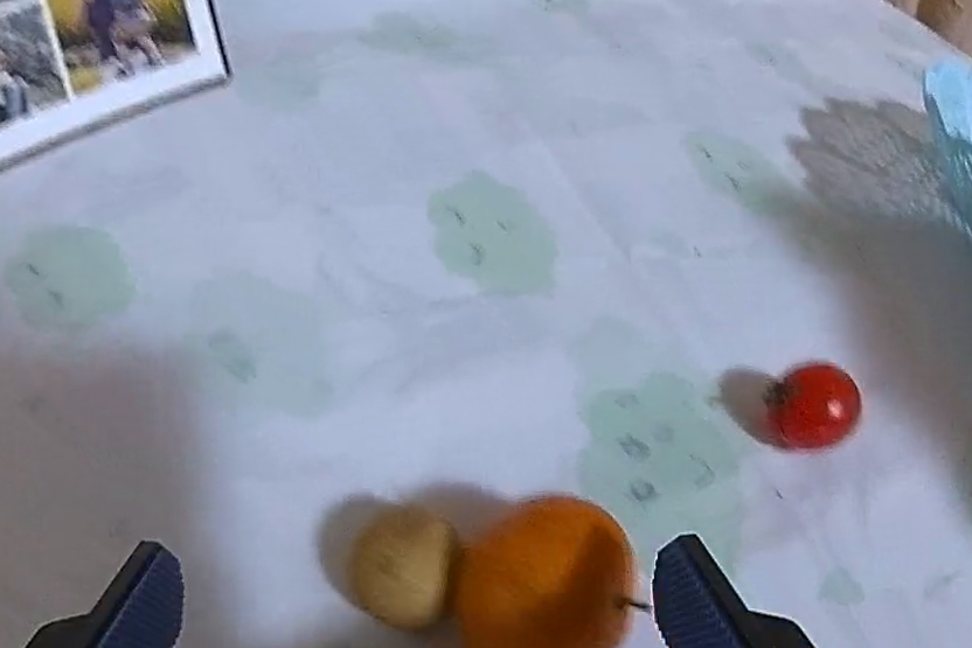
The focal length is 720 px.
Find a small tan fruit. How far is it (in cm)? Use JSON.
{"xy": [409, 545], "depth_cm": 14.5}
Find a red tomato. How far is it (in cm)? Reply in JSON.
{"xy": [818, 398], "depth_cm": 17.5}
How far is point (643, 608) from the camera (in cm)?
15.6
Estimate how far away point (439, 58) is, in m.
0.357
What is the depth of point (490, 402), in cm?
20.1
